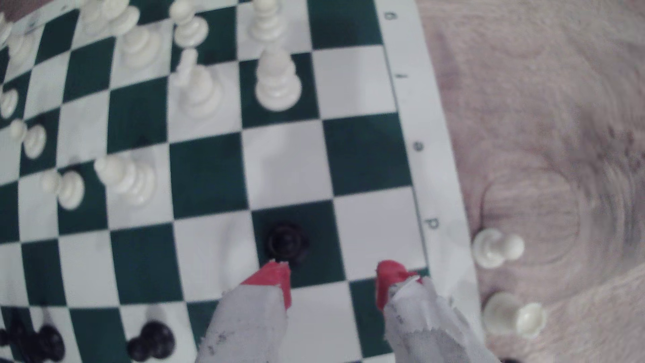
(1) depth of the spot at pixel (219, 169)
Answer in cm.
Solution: 18.4 centimetres
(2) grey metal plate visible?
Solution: Nope
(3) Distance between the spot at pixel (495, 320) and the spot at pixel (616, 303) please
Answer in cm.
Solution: 9.9 centimetres
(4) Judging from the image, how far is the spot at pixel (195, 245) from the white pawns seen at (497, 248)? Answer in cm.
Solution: 13.3 centimetres
